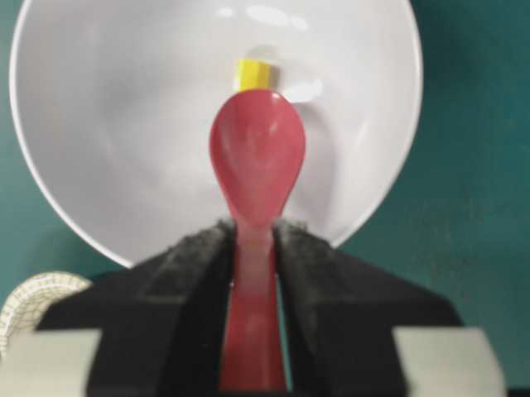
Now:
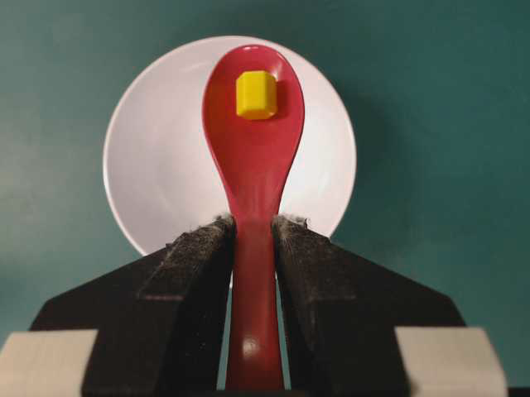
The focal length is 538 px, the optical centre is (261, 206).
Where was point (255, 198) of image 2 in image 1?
moved
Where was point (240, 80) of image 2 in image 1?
moved
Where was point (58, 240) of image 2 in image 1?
out of view
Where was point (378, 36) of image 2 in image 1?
out of view
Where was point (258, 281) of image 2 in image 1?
moved
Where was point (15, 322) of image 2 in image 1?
out of view
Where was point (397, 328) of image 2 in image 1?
on the gripper
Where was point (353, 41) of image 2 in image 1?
out of view
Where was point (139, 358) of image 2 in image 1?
on the gripper
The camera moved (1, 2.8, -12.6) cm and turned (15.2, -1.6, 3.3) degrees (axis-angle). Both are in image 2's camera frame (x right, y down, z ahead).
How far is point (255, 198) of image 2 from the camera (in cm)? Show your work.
Match in image 1: it moved, so can't triangulate
Depth by eye ≈ 15.2 cm
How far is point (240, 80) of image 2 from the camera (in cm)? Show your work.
Match in image 1: it moved, so can't triangulate
Depth by eye ≈ 16.0 cm
